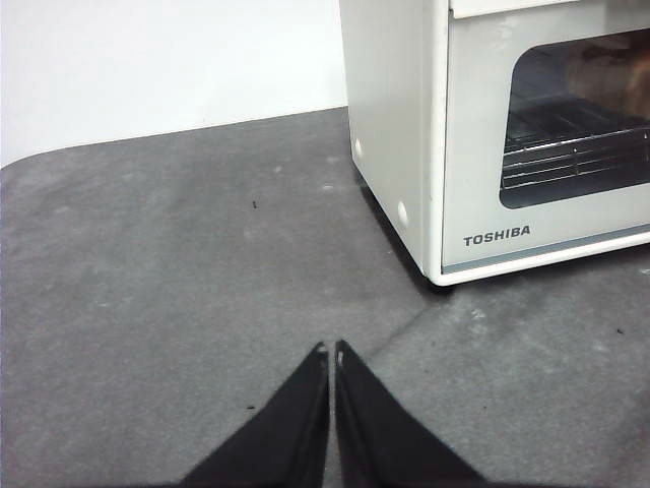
From the hand's current position, the oven seen at x=477, y=153 is to the right.
The fingertips would draw level with the oven seen at x=477, y=153 after a forward move of 12.7 cm.
